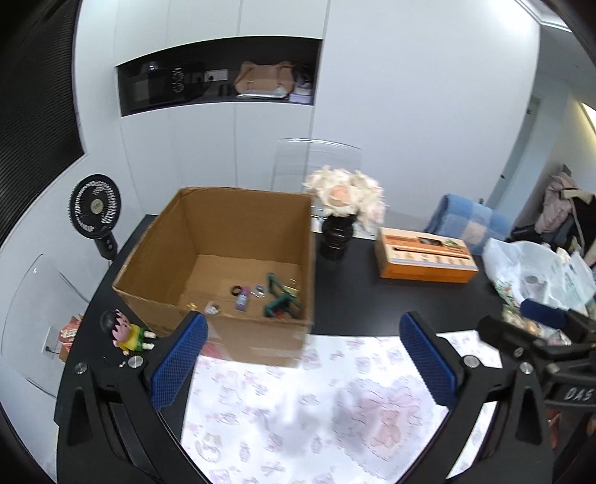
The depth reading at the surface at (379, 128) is 110.8 cm.
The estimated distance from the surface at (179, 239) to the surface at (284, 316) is 29.4 cm.
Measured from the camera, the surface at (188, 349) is 8.8 cm away.
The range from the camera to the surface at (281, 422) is 33.0 cm.
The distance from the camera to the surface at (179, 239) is 46.9 cm.
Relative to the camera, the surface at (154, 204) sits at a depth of 147.2 cm.
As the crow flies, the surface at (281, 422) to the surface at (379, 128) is 133.7 cm.
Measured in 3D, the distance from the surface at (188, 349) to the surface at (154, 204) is 180.4 cm.
